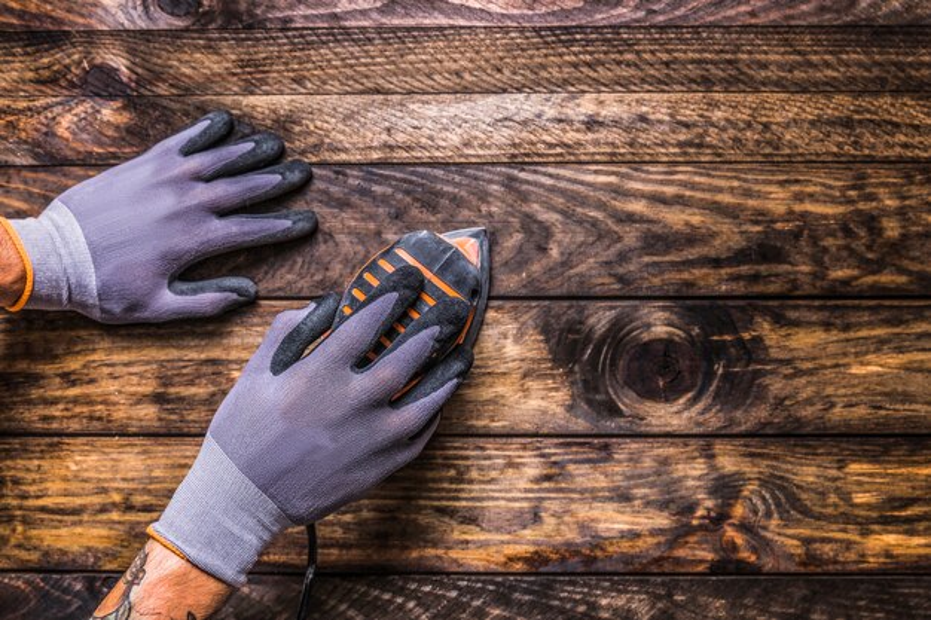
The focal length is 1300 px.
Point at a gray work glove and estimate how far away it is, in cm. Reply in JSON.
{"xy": [313, 424], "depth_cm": 89.2}
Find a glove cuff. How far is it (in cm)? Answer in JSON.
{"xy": [219, 518], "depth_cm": 89.1}
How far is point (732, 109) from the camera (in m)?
0.959
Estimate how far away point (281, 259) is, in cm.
95.9
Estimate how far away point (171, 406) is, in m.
0.955
